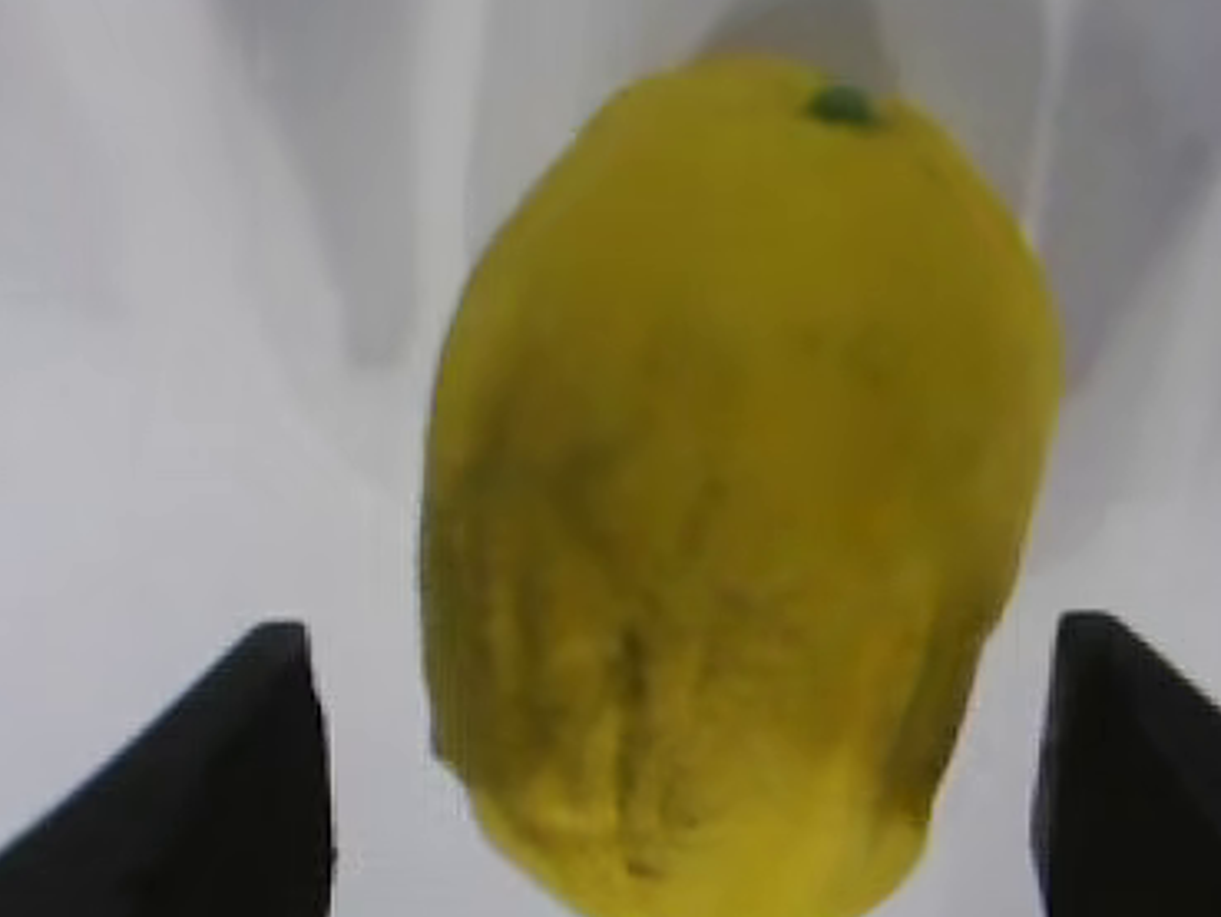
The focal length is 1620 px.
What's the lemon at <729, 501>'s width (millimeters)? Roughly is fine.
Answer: Around 41 millimetres, I'd say.
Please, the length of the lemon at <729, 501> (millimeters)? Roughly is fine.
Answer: I make the lemon at <729, 501> about 62 millimetres.
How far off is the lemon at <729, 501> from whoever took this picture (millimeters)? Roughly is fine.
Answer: I'd say 99 millimetres.
